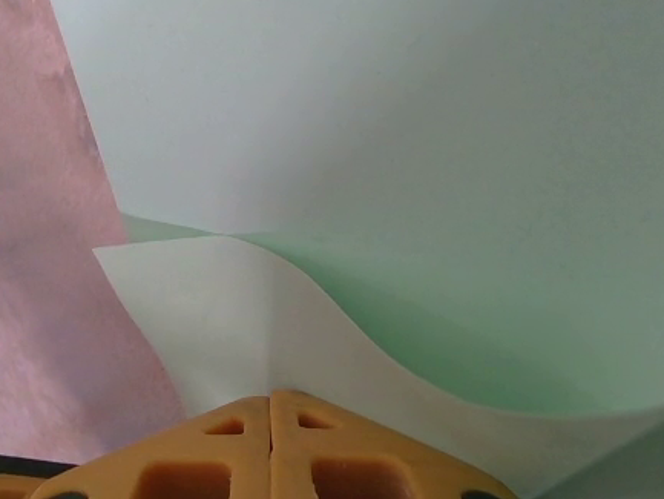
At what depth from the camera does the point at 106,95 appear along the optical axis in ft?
0.30

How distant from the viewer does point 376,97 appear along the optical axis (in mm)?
58

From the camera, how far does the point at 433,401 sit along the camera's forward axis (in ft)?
0.24

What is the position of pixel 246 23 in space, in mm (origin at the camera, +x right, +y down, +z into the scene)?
(-10, -25, 66)

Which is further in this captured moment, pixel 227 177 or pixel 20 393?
pixel 20 393

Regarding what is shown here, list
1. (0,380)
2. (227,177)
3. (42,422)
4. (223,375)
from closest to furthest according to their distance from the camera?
(227,177), (223,375), (42,422), (0,380)

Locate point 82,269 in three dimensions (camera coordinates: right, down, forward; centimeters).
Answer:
(-5.6, 0.5, 13.2)

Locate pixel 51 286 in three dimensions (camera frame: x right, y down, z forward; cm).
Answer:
(-7.3, 1.0, 15.1)

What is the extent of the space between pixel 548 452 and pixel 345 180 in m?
0.03

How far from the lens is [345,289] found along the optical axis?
0.07 meters

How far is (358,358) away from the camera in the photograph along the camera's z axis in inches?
3.06

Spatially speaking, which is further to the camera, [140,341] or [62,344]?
[62,344]

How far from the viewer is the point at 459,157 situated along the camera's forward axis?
0.06 m

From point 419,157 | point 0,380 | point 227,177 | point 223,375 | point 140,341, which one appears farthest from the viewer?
point 0,380

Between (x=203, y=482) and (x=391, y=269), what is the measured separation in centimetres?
3.5

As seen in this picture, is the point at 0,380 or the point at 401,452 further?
the point at 0,380

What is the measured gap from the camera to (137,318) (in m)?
0.12

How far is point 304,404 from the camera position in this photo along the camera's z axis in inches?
3.47

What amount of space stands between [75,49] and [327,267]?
5.7 centimetres

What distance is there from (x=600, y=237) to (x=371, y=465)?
0.04m

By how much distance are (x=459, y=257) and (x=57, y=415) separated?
0.604 feet

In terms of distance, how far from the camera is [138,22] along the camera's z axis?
3.12 inches

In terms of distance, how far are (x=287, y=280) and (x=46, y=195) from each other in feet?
0.25
